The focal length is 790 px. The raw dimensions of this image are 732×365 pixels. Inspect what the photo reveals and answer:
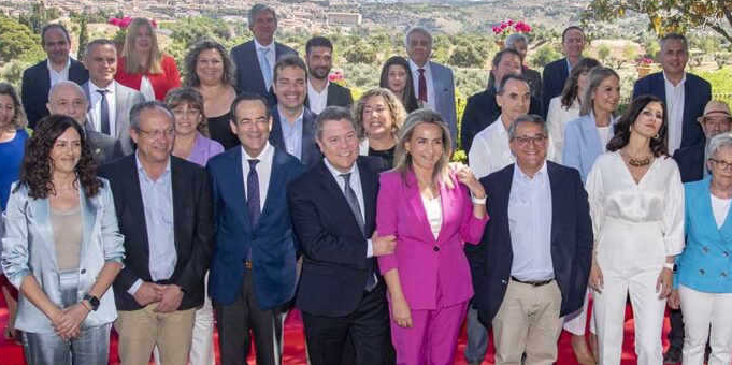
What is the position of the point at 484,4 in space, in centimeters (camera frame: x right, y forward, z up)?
(737, 4888, 1109)

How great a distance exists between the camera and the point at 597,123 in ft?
18.2

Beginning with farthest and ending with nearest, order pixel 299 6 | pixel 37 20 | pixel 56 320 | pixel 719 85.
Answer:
1. pixel 299 6
2. pixel 719 85
3. pixel 37 20
4. pixel 56 320

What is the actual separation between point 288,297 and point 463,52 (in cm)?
2261

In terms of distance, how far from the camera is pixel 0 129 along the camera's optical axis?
5457 millimetres

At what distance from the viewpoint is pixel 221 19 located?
2933 centimetres

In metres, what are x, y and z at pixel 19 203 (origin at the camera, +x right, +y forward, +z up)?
(-1.72, 3.95, -0.10)

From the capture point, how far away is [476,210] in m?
4.43

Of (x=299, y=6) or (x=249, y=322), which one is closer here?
(x=249, y=322)

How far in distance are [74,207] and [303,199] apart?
3.87ft

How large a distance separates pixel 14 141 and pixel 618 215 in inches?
160

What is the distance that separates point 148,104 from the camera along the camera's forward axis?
430cm

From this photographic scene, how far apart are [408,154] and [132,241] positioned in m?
1.58

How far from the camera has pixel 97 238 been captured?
4.10m

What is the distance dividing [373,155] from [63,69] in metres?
3.12

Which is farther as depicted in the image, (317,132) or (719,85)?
(719,85)

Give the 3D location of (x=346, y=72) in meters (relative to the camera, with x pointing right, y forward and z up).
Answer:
(-0.48, 19.49, 2.73)

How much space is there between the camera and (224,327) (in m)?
4.63

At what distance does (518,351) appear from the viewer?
471 cm

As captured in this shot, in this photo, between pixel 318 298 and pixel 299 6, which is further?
pixel 299 6

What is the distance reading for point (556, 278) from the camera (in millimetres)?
4616

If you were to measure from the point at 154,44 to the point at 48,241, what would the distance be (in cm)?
345

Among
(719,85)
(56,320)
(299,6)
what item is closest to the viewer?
(56,320)
